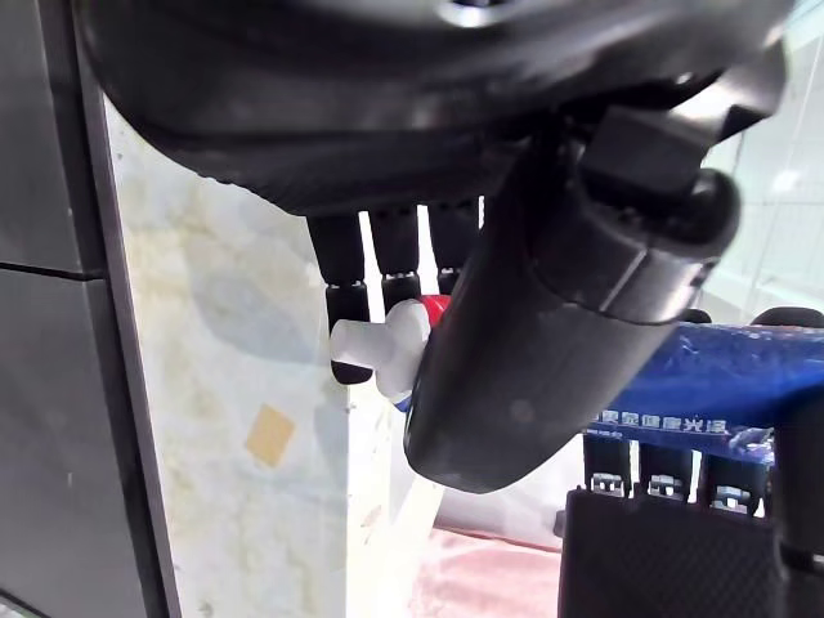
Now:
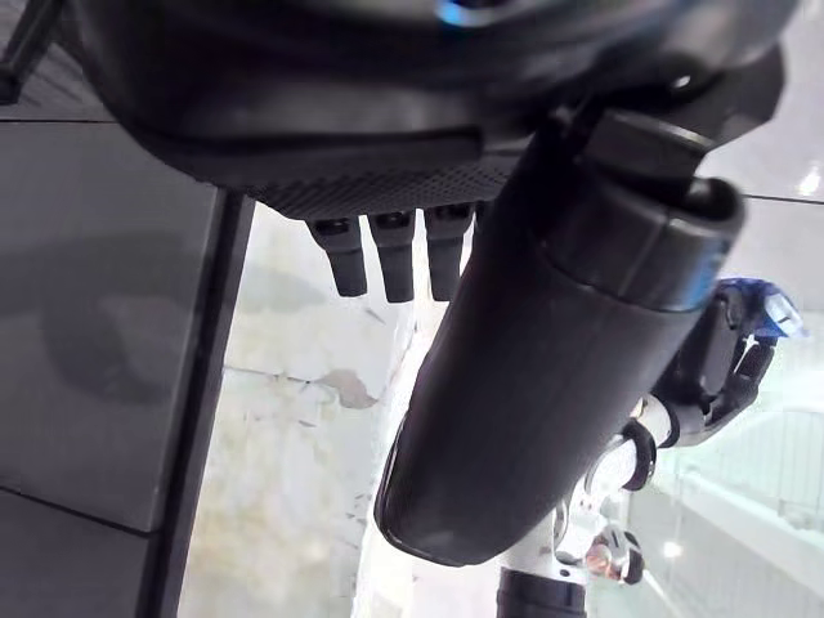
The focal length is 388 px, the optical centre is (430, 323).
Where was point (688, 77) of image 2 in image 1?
on the gripper
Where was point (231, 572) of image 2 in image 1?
[178, 323]
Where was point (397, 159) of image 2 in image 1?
on the gripper
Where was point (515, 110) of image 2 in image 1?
on the gripper
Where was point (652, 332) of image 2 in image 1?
on the gripper
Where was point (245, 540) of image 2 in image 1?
[182, 278]
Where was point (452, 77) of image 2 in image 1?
on the gripper
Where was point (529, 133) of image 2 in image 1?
on the gripper
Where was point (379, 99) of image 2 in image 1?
on the gripper
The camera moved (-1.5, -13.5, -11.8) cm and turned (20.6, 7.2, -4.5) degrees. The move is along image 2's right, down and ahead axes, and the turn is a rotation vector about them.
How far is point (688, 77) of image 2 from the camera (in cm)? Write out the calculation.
Same point in image 1: it moves with the camera, so can't triangulate
Depth by eye: about 4.2 cm
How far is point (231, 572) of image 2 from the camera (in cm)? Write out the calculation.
Same point in image 1: (178, 323)
Lens distortion: small
Without the rotation = (178, 323) rotated by (-20.6, -7.2, 4.5) degrees = (78, 450)
Shift in x = 78 - 231 = -153 px
Pixels from centre = 78 - 430 = -352 px
Depth = (focal length * move right - pixels from centre * move ahead) / shift = (388 * (-1.5) - (-352) * (-11.8)) / (-153) = (-582 - 4153.6) / (-153) = -4735.6 / (-153) = 31.0 cm
